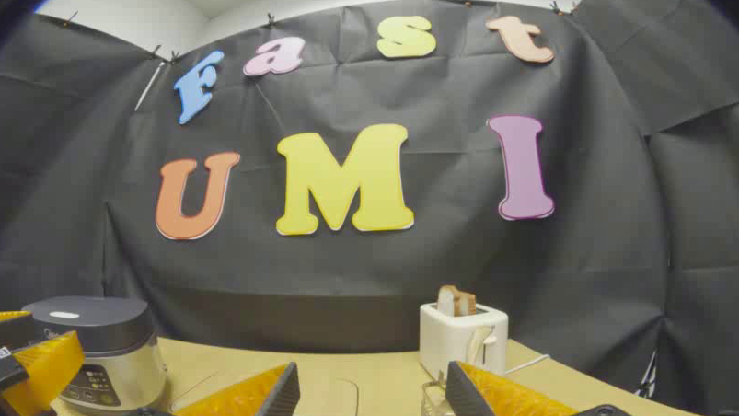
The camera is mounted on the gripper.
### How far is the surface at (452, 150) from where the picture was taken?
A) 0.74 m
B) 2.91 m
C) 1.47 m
A

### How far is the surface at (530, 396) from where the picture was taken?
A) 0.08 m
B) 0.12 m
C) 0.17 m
A

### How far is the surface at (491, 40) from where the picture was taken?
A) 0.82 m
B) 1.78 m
A

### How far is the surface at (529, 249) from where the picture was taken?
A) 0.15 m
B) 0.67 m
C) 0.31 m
B

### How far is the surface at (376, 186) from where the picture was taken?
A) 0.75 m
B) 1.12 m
A

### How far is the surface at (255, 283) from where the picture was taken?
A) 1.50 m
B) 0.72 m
B

